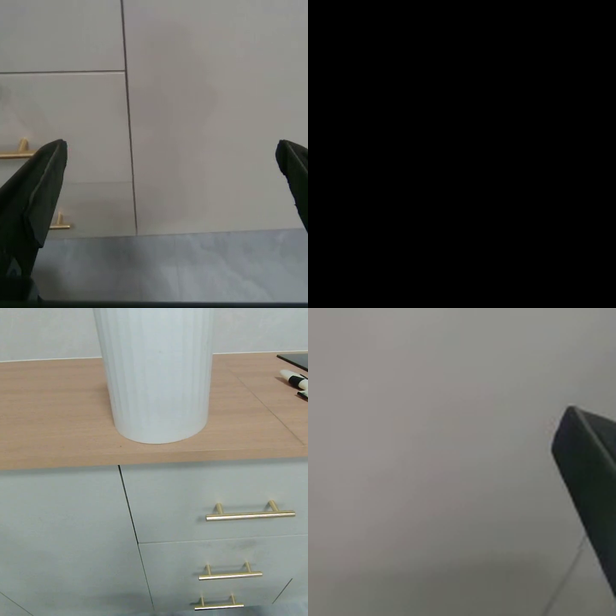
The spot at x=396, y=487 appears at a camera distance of 17.4 in.
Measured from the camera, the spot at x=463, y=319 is 13.7 in away.
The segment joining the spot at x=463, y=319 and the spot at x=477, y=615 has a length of 13.1 in.
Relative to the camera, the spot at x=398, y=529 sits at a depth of 19.0 in.
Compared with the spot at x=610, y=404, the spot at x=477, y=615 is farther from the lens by 7.2 in.
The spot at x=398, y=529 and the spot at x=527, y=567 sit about 4.9 in from each other.
